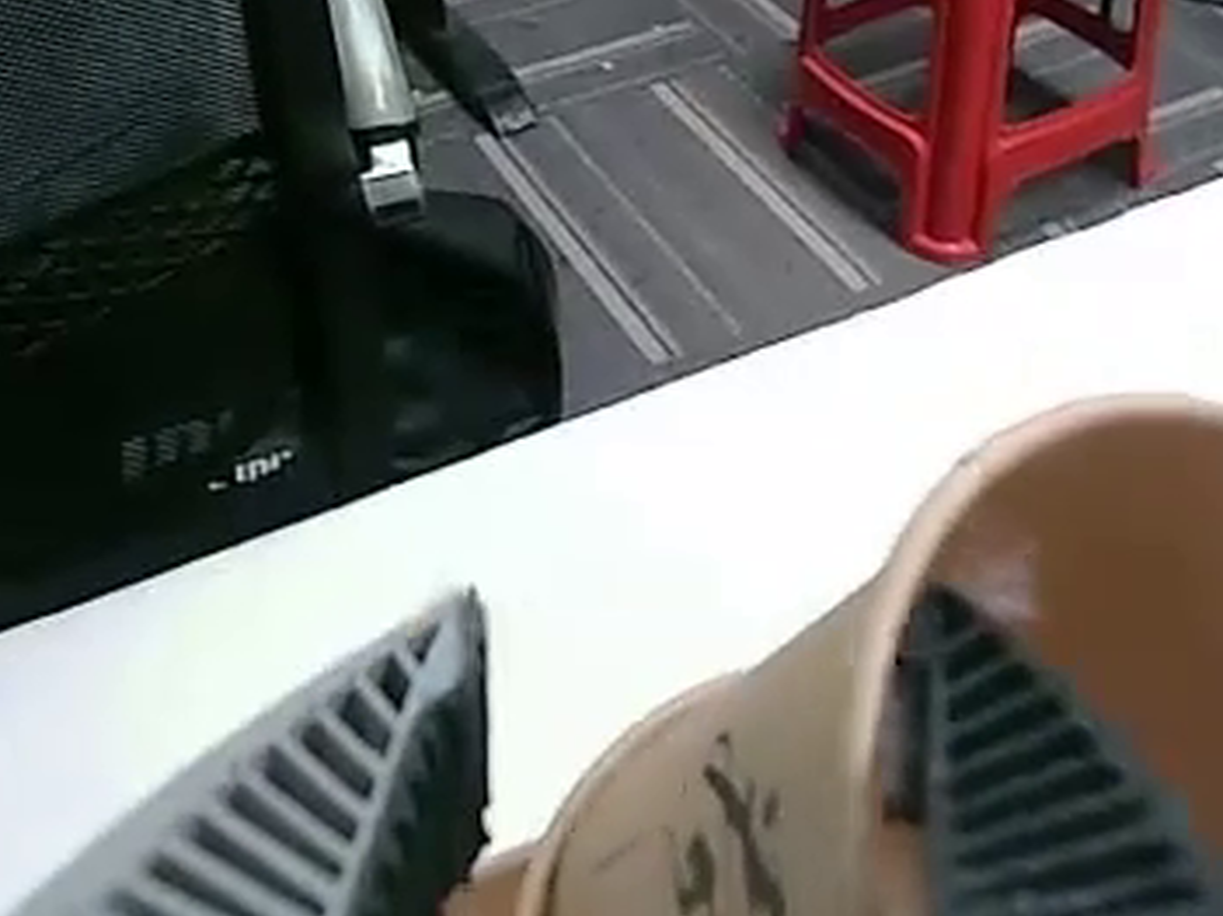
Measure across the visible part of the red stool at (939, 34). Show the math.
Physical span ≈ 41.8 cm
Opposite edges: (802, 15), (1154, 66)
Span in the image = sqrt((1154 - 802)^2 + (66 - 15)^2) = 356 px
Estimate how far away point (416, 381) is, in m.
0.91
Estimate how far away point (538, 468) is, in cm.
48.4
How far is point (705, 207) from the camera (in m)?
1.90
